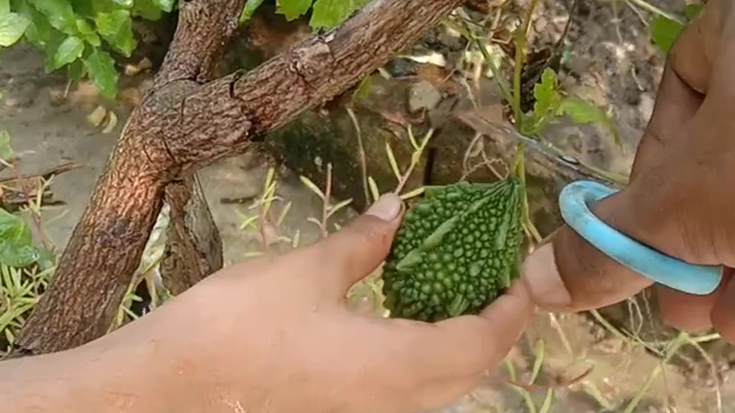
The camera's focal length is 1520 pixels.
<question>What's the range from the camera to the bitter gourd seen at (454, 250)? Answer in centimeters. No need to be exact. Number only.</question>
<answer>56</answer>
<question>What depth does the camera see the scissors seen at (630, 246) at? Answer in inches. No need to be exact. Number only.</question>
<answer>22</answer>
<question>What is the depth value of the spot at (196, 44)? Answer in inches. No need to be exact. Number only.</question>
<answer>24</answer>
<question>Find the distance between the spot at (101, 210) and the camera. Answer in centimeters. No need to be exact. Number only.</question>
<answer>62</answer>
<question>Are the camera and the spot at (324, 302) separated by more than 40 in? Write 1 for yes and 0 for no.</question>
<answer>0</answer>
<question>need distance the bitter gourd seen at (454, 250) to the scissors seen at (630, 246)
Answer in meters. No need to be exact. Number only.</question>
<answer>0.07</answer>
